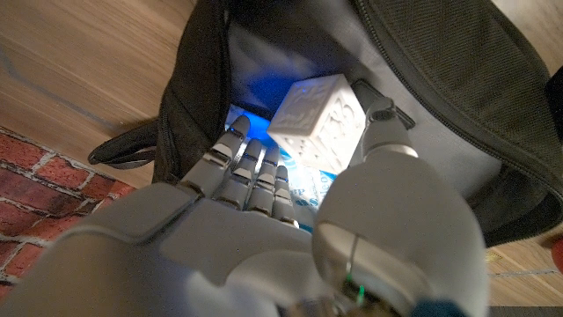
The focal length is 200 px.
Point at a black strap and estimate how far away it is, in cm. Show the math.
Location: (126, 152)
Opposite edges: (119, 134), (134, 168)
Apparent size = √((134 - 119)² + (168 - 134)²) = 37 px
True size ≈ 6.6 cm
Distance from the camera = focal length × true size / apparent size = 200 × 6.6 / 37 = 35.7 cm
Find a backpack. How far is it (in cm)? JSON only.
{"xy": [438, 54], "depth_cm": 11.2}
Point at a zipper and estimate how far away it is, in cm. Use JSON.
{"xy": [495, 154], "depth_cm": 12.3}
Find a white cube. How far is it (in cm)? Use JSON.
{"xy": [318, 124], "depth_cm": 12.9}
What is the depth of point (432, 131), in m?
0.152
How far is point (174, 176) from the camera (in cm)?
21.2
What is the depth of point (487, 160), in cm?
16.0
